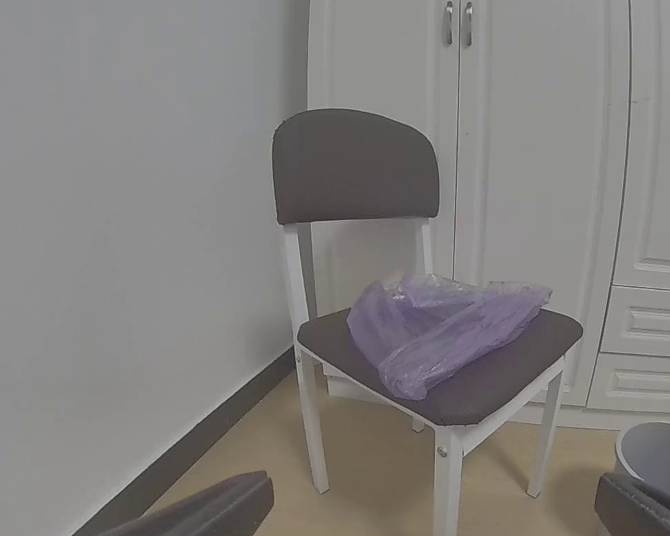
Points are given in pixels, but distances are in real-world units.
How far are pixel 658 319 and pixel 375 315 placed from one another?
74.4 centimetres

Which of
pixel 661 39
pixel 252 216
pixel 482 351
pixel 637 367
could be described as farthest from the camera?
pixel 252 216

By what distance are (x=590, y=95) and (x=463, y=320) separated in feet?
2.083

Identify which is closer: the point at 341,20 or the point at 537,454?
the point at 537,454

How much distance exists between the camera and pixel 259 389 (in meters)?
1.152

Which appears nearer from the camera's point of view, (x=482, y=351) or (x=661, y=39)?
(x=482, y=351)

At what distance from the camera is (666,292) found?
2.034ft

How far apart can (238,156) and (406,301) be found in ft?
2.342

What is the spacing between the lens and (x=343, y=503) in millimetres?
707

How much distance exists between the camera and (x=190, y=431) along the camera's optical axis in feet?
2.901

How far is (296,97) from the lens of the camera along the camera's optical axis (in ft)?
4.151

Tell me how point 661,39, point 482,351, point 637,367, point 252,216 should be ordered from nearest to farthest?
point 482,351 < point 661,39 < point 637,367 < point 252,216

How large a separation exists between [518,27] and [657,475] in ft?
3.437

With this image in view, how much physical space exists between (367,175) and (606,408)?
0.878 meters

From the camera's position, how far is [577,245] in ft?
2.336

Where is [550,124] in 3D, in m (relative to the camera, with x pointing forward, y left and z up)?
(0.686, -0.465, 0.339)

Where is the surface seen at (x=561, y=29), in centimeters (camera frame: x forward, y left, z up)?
(62.1, -47.1, 56.2)

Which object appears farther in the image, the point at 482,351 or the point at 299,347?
the point at 299,347

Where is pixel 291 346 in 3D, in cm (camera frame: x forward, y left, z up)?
(133.1, 16.7, -28.7)

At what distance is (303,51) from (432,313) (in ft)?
3.818

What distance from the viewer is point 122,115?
72.0 cm

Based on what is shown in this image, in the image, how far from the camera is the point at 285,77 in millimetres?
1198

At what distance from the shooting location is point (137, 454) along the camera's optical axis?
2.437 ft
